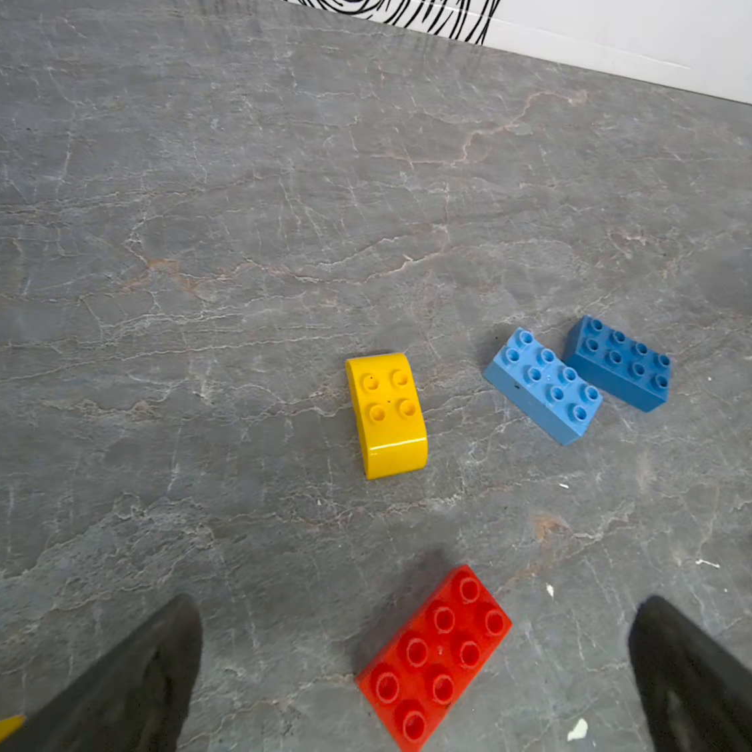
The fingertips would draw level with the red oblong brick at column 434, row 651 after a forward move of 5.2 cm.
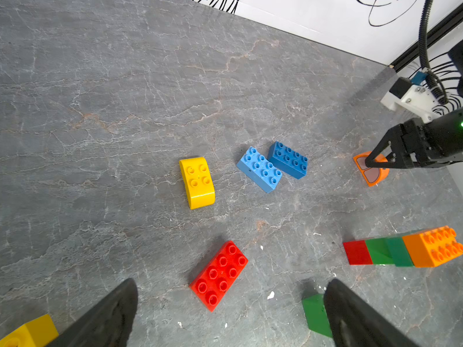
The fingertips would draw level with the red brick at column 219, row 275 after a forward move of 8.2 cm.
